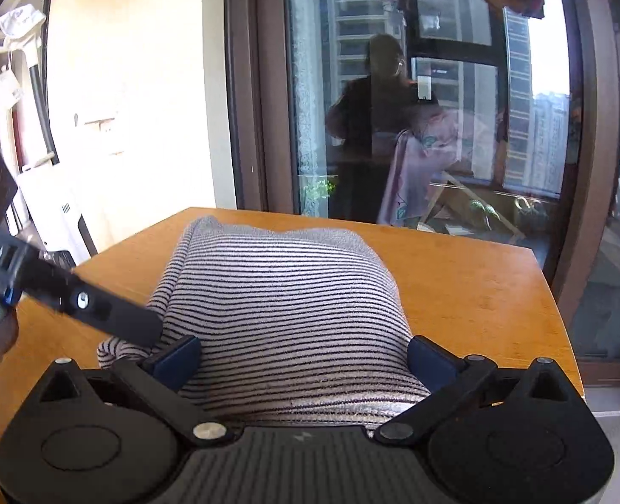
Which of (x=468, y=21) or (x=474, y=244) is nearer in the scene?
(x=474, y=244)

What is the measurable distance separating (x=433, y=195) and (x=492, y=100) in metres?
0.269

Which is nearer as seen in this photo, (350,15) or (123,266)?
(123,266)

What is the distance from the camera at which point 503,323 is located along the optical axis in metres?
0.235

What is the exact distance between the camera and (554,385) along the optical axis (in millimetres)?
64

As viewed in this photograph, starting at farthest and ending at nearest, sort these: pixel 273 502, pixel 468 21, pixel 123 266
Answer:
pixel 468 21 → pixel 123 266 → pixel 273 502

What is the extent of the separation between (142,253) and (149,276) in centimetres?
7.9

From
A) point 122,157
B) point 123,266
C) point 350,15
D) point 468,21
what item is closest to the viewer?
point 123,266

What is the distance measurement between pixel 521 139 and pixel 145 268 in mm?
751

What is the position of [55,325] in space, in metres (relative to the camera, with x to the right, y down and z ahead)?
(-0.262, 0.072, 0.241)

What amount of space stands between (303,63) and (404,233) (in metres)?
0.491

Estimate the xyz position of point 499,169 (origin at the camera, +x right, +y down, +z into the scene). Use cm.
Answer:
(42.6, -19.0, 60.6)

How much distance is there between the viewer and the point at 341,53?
24.10 inches

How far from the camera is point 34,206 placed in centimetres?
56.0

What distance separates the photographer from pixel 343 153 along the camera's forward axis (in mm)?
717

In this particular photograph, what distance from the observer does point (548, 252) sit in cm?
62.4

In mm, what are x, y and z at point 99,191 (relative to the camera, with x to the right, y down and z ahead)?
(-637, -191, 795)

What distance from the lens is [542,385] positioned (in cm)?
6.8

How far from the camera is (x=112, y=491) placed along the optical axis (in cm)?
3.3

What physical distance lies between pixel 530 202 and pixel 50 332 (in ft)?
2.889

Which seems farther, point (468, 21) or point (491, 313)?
point (468, 21)

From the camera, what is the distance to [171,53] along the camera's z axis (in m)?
0.553

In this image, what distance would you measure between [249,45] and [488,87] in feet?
1.740
